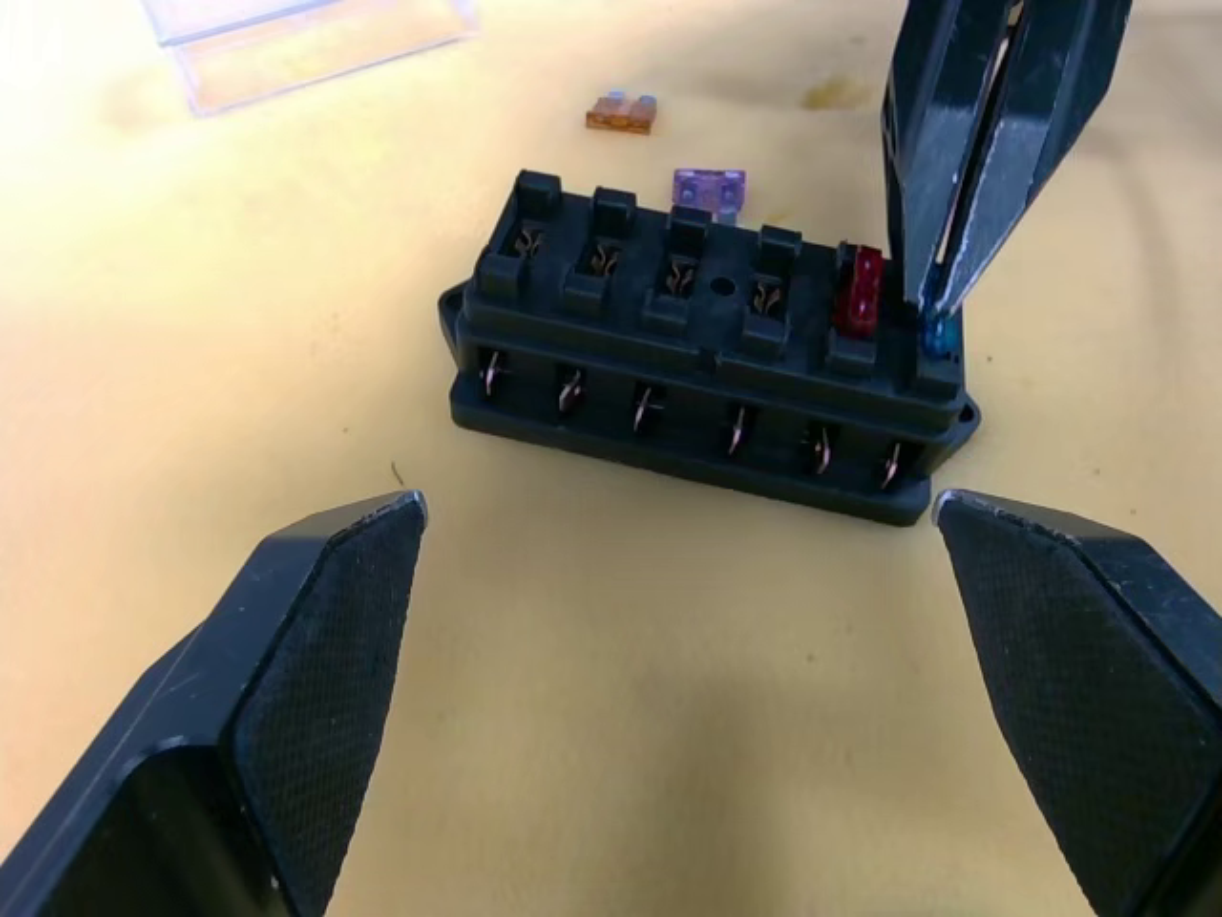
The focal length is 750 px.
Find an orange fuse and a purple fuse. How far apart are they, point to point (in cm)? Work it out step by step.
Orange fuse: pixel (623, 115), depth ≈ 20.2 cm
Purple fuse: pixel (709, 190), depth ≈ 18.4 cm
Difference in the image plane ≈ 3.4 cm
Depth difference = 20.2 − 18.4 = 1.8 cm
Total distance = √(difference in the image plane² + depth difference²) = √(3.4² + 1.8²) = 3.8 cm
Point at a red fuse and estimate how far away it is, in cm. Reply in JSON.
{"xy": [863, 287], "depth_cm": 13.2}
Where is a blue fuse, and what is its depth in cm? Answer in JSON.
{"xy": [938, 337], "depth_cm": 12.7}
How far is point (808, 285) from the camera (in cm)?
13.9
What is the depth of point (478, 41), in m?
0.226
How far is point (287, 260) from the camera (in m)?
0.174
